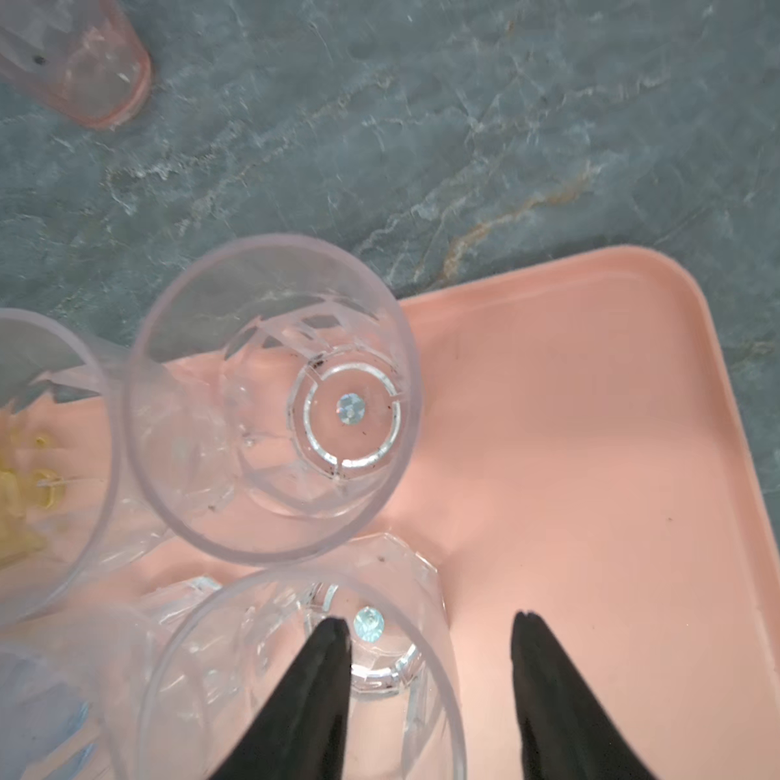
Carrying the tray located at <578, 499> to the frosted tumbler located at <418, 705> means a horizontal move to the left in the frame.
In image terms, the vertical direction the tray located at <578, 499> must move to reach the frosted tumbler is down.
